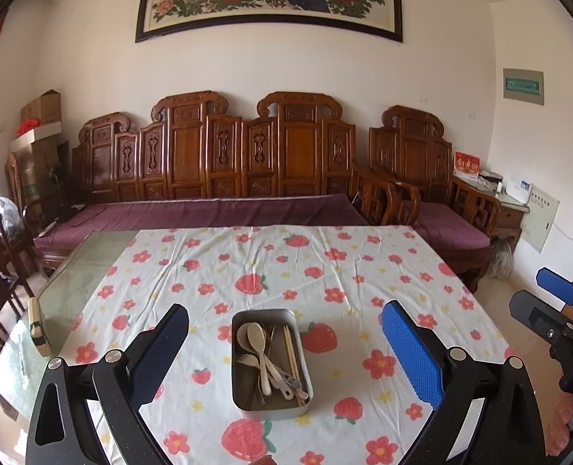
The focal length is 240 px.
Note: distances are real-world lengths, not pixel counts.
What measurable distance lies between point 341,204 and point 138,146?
1.367 m

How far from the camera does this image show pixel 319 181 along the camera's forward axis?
1458mm

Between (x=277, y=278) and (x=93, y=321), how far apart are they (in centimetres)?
50.4

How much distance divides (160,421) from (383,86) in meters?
1.857

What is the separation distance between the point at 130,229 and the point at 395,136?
168.5 cm

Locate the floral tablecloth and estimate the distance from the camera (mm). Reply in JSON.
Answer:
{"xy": [325, 283], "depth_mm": 608}

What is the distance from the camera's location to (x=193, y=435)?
0.257 metres

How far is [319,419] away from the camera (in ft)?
0.986

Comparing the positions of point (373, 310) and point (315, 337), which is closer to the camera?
point (315, 337)

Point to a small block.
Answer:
(37, 327)

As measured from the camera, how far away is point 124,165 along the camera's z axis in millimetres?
1339

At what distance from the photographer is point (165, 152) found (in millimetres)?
1345

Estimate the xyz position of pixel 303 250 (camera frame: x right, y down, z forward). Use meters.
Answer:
(0.054, 0.055, 0.745)

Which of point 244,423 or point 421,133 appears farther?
point 421,133

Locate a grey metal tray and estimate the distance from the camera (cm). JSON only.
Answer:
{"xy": [243, 399], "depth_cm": 33.0}

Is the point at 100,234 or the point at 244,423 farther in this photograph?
the point at 100,234

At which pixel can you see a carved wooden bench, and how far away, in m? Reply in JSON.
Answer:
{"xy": [216, 166], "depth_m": 1.393}

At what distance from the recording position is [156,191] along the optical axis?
1.403m

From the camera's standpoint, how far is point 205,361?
391 millimetres

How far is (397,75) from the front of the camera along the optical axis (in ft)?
4.111

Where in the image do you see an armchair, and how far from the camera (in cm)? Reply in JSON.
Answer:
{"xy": [435, 205], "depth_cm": 144.4}

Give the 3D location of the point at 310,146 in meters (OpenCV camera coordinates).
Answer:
(0.146, -0.523, 1.398)
